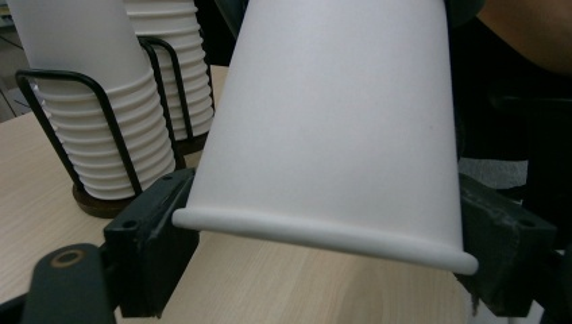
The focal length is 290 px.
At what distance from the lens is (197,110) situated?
324 mm

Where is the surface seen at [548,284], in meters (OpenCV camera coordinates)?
(0.056, 0.026, 0.062)

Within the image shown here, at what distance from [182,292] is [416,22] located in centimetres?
20.7

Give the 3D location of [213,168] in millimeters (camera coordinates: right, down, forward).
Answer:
(-17, 1, 69)

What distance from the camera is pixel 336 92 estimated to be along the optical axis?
64 mm

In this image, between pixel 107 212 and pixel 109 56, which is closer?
pixel 109 56

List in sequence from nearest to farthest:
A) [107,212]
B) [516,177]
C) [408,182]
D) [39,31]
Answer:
1. [408,182]
2. [39,31]
3. [107,212]
4. [516,177]

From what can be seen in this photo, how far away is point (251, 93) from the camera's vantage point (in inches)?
2.75

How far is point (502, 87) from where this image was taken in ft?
1.077

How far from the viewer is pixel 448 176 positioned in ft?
0.221

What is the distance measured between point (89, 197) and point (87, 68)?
11.9 centimetres

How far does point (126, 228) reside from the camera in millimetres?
64

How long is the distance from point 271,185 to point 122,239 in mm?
35

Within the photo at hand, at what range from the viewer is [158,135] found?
255 millimetres

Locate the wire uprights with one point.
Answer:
(113, 126)

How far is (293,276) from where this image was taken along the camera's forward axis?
0.211 meters

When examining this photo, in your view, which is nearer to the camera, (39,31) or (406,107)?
(406,107)

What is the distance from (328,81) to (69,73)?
201mm
